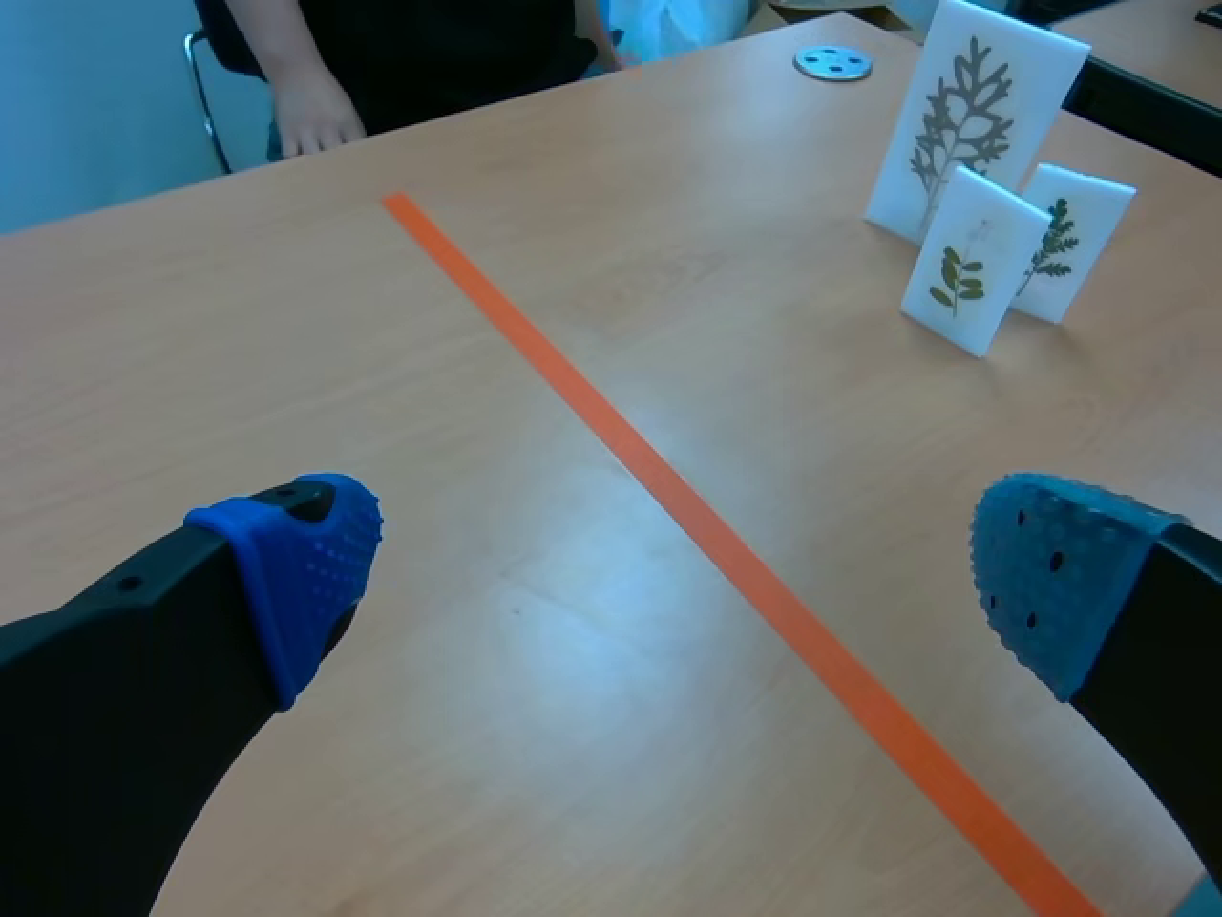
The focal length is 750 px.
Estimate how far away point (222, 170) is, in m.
1.002
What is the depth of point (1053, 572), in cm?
9.1
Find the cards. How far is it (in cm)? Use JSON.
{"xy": [972, 268], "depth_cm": 44.2}
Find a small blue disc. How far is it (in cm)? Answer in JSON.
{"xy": [835, 63], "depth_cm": 73.7}
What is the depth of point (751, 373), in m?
0.449
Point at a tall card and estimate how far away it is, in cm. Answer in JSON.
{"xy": [974, 115], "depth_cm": 47.3}
